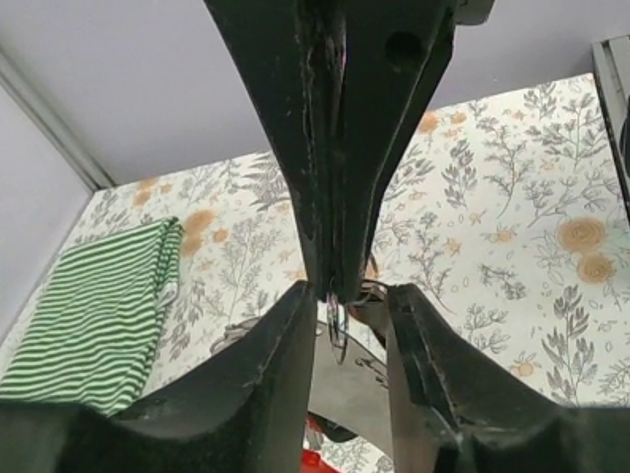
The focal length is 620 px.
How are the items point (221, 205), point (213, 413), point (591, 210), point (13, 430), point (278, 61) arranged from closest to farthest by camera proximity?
point (13, 430)
point (213, 413)
point (278, 61)
point (591, 210)
point (221, 205)

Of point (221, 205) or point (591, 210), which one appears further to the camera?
point (221, 205)

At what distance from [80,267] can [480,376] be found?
0.761 metres

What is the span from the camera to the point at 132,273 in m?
0.714

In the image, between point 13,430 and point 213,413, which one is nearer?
point 13,430

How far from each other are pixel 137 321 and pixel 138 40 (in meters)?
0.368

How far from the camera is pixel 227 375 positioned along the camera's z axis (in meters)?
0.089

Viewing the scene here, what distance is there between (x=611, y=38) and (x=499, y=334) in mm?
413

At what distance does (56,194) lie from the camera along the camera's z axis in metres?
0.917

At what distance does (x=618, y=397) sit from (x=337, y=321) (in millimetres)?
323

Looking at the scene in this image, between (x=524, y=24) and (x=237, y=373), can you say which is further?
(x=524, y=24)

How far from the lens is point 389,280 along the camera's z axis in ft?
1.861

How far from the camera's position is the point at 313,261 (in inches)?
6.02

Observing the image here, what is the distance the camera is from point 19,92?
87.0cm

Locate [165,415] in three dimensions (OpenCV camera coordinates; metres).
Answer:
(-0.017, 0.020, 0.073)

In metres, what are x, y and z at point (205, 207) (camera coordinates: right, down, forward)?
(-0.136, -0.037, 0.784)

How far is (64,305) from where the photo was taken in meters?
0.740

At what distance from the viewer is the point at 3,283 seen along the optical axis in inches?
32.18

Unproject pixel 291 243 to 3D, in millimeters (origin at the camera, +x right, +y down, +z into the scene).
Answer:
(-25, 7, 665)

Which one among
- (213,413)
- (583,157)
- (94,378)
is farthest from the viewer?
(94,378)

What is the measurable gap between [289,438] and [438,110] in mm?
667

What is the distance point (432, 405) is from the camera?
76 millimetres
